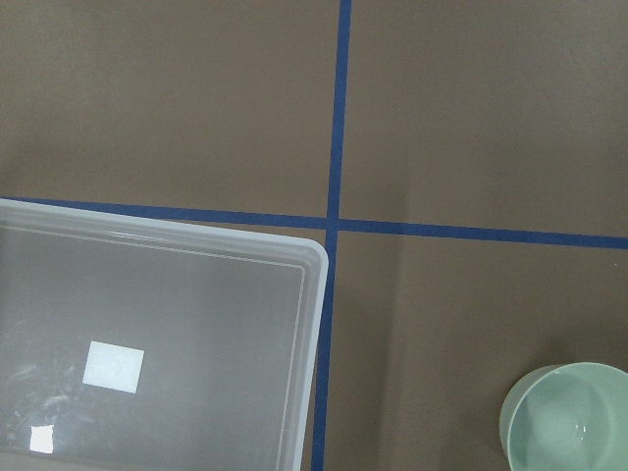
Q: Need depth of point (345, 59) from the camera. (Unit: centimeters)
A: Roughly 39.5 centimeters from the viewpoint.
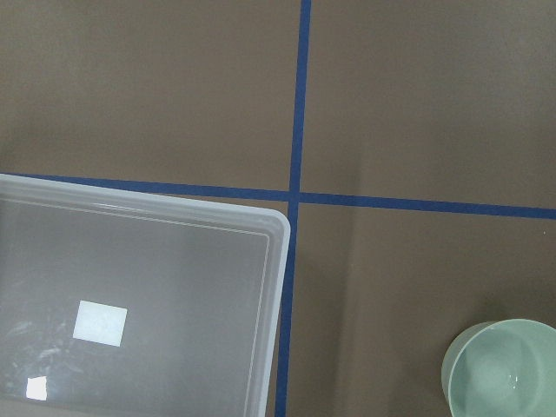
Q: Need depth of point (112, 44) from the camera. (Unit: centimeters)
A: Roughly 39.5 centimeters from the viewpoint.
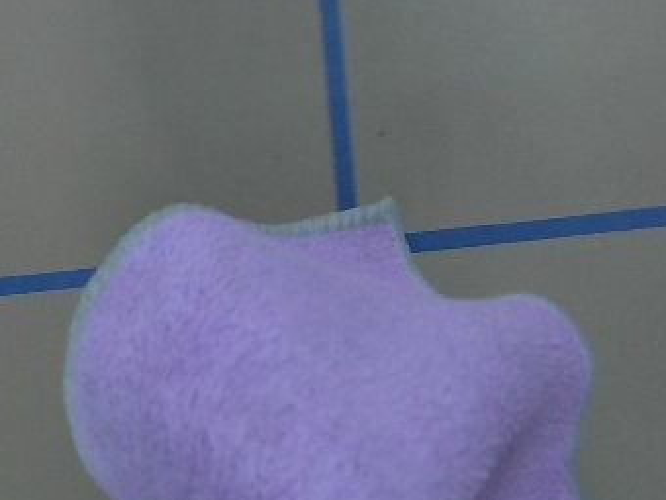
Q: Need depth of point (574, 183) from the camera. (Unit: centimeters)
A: Roughly 44.7 centimeters from the viewpoint.
